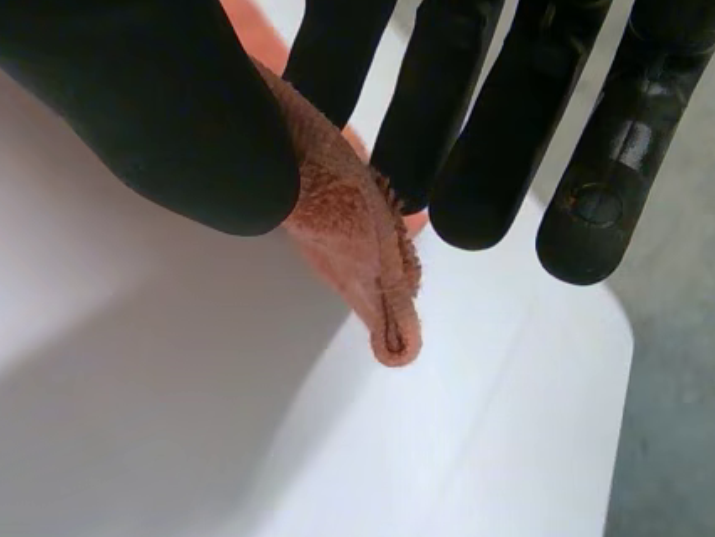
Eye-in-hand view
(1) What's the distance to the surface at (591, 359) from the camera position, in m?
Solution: 0.581 m
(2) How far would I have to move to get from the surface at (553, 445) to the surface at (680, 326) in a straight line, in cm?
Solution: 30.9 cm
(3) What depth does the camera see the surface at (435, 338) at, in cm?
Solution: 43.1 cm
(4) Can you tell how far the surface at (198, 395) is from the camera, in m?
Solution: 0.291 m
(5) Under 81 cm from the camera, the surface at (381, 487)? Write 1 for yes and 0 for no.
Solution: 1
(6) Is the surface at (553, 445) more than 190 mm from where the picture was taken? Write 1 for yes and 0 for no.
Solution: 1
